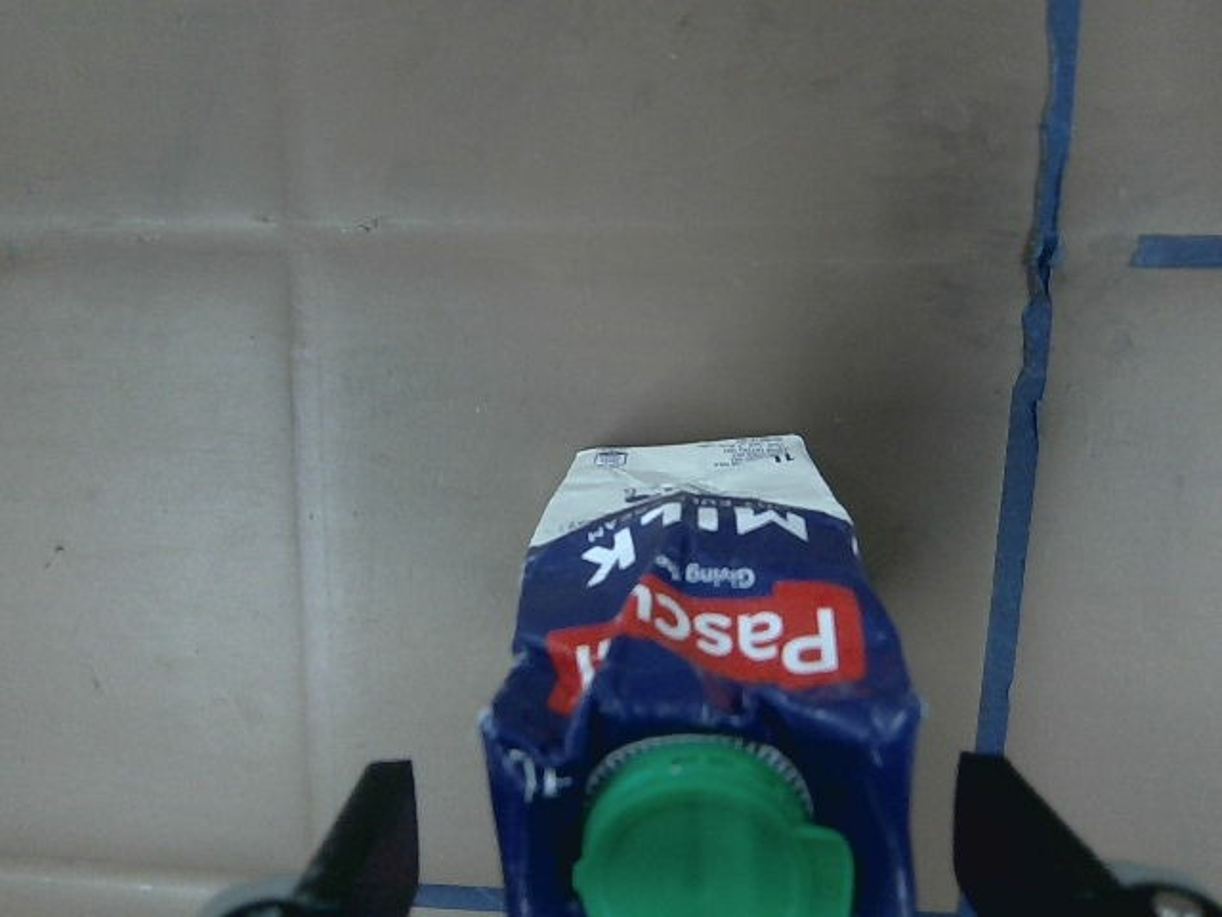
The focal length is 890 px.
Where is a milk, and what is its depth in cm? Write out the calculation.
Pixel: (699, 591)
Endpoints: (506, 676), (909, 676)
Apparent span = 909 - 506 = 403 px
True span ≈ 5.9 cm
Distance from the camera = focal length × true span / apparent span = 890 × 5.9 / 403 = 13.0 cm
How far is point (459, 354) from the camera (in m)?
0.29
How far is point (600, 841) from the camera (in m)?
0.12
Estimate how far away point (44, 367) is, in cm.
30.4
